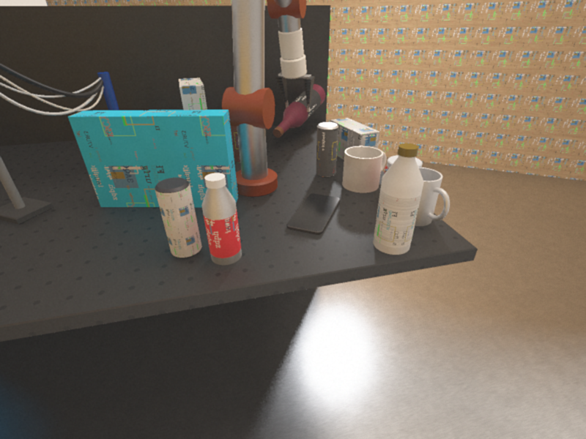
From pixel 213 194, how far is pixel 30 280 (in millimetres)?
333

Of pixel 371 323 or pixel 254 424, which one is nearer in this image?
pixel 254 424

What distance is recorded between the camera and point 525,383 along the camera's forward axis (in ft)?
4.214

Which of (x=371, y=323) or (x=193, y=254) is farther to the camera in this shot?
(x=371, y=323)

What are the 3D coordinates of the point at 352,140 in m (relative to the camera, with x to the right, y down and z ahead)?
(0.166, -0.219, 0.898)

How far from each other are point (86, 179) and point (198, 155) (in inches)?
16.41

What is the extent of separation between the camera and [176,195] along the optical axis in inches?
19.69

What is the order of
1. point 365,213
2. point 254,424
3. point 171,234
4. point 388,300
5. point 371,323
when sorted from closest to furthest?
point 171,234 < point 365,213 < point 254,424 < point 371,323 < point 388,300

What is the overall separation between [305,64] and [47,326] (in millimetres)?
916

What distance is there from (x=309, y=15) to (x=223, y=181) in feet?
3.081

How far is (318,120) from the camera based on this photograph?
1333 mm

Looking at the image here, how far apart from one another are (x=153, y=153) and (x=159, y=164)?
0.026 meters

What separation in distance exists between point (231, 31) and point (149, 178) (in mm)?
705

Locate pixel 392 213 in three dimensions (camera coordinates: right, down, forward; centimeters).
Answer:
(16.4, -1.0, 52.8)

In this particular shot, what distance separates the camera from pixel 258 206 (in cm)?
72.3

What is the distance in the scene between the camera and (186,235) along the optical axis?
0.540 m

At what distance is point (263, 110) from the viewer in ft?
2.187

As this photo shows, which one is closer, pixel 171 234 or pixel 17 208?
pixel 171 234

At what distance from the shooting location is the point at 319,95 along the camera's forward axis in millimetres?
1160

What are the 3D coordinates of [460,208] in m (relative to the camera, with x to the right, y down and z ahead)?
(1.298, -0.082, 2.497)

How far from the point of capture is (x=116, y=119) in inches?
24.65

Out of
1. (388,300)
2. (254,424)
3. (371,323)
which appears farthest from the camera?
(388,300)

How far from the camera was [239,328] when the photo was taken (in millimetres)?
1533
